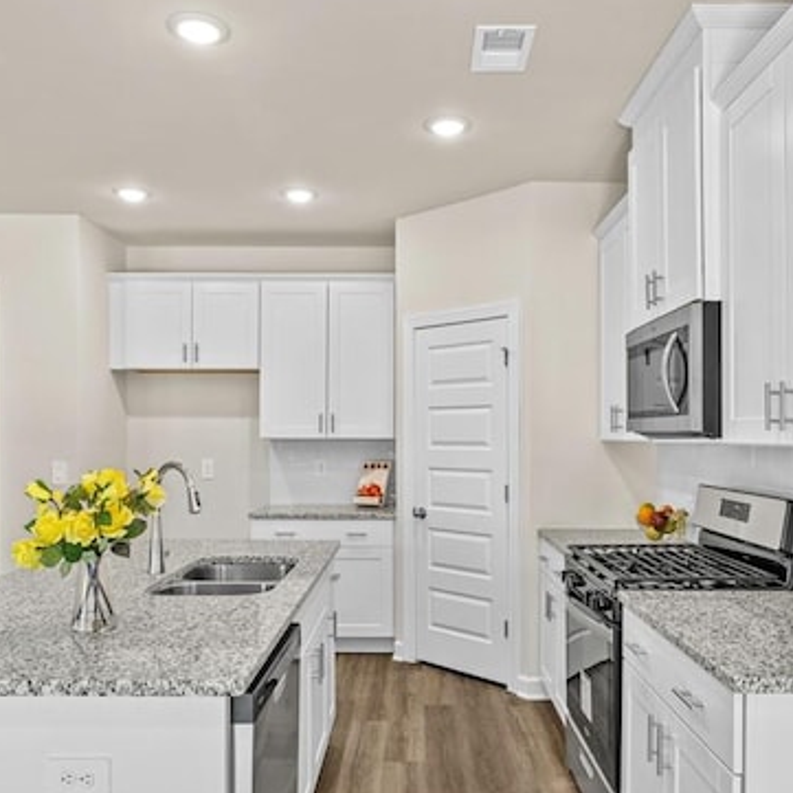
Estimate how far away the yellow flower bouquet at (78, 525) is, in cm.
195.8
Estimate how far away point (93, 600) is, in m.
2.010
